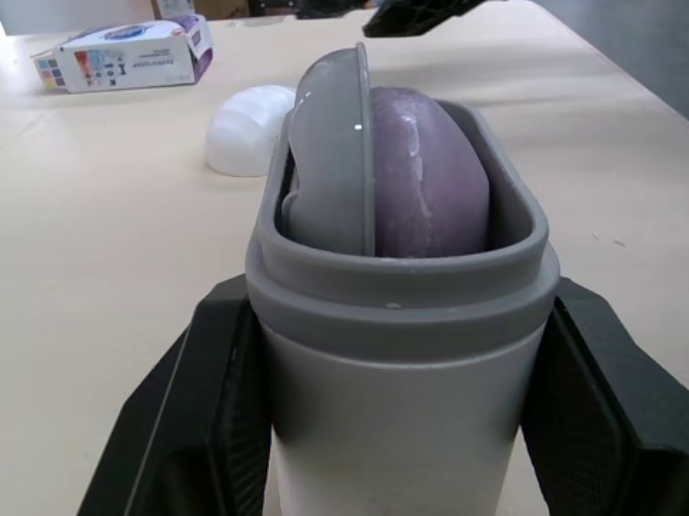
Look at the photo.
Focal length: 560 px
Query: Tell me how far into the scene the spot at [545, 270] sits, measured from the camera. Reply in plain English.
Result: The distance between the lens and the spot at [545, 270] is 2.8 inches.
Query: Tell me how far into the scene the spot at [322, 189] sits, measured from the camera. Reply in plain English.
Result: The distance between the lens and the spot at [322, 189] is 2.8 inches.
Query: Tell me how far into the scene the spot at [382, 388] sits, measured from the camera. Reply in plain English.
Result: The distance between the lens and the spot at [382, 388] is 2.7 inches.
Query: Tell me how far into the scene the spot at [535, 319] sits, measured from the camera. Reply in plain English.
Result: The distance between the lens and the spot at [535, 319] is 2.7 inches.
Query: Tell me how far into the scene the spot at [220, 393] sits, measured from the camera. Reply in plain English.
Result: The distance between the lens and the spot at [220, 393] is 2.5 inches.
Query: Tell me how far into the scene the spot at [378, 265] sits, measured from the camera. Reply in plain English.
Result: The distance between the lens and the spot at [378, 265] is 2.5 inches.
